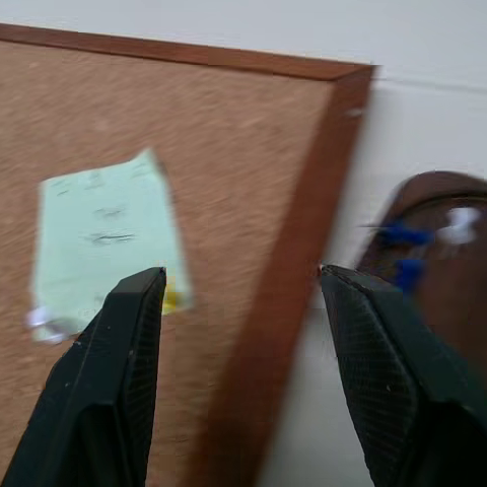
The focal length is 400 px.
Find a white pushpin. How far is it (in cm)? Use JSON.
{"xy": [459, 233], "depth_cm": 13.4}
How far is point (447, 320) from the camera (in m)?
0.117
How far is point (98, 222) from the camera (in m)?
0.152
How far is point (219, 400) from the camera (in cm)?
10.8
